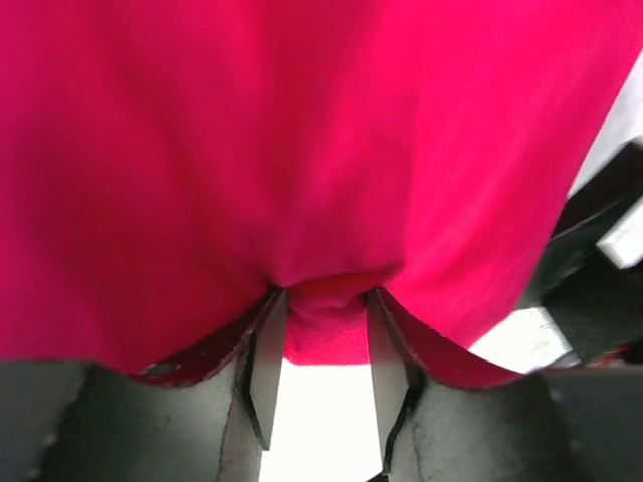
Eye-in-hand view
distance from camera to the point at 87,149 (m)? Answer: 0.098
how far away is the point at 462,306 from the camera in this shot
Measure in m. Answer: 0.175
Would you say the point at 601,220 or the point at 500,128 is farther from the camera? Answer: point at 601,220
Which is the far one, the point at 106,44 or the point at 403,210? Answer: point at 403,210
Could you estimate how far the point at 506,70 is from the camera (m)? Answer: 0.131
